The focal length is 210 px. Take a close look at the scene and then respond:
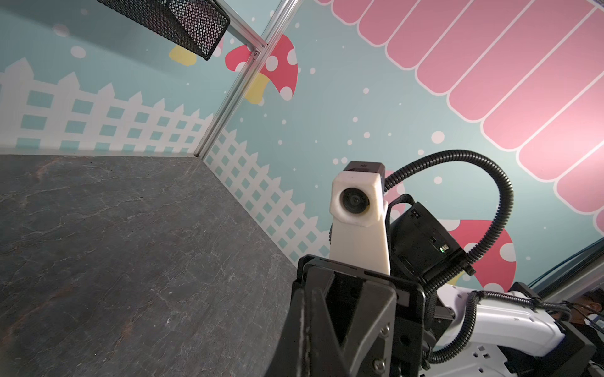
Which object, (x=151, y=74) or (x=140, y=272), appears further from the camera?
(x=151, y=74)

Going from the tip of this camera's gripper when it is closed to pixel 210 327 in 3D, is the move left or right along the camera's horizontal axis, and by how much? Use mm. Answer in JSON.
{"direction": "left", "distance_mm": 177}

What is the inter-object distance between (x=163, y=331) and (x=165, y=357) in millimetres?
35

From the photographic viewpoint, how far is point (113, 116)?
51.2cm

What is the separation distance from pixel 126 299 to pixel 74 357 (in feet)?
0.263

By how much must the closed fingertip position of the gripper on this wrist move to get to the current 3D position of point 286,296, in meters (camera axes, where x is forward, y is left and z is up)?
(0.477, 0.052, -0.240)

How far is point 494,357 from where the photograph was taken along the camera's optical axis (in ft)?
0.985

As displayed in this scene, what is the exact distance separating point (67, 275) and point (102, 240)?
7.0 centimetres

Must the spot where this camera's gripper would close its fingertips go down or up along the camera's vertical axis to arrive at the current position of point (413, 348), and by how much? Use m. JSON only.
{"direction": "down", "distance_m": 0.054}

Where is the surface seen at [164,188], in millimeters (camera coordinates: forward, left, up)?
(557, 376, -17)

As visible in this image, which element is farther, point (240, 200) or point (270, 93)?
point (240, 200)

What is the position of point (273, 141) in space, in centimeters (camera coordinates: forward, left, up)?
(73.0, 11.2, 13.3)

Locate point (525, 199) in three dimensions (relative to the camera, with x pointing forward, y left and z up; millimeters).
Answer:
(514, -535, -40)

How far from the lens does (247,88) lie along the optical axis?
74.1 cm

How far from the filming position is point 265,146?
743mm

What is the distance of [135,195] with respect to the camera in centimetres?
48.6

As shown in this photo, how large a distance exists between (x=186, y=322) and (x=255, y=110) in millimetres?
599

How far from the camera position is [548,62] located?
472 mm

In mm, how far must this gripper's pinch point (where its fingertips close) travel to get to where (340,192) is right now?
74

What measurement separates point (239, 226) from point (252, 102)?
1.325 feet

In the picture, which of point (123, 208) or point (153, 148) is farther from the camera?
point (153, 148)

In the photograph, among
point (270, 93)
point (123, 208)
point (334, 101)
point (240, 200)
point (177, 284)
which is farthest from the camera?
point (240, 200)

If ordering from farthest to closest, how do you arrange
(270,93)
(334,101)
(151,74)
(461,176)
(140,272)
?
1. (270,93)
2. (334,101)
3. (461,176)
4. (151,74)
5. (140,272)

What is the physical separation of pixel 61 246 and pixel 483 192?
0.872m

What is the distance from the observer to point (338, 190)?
14.8 centimetres

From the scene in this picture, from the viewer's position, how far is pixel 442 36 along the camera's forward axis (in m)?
0.538

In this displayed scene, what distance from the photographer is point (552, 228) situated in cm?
50.4
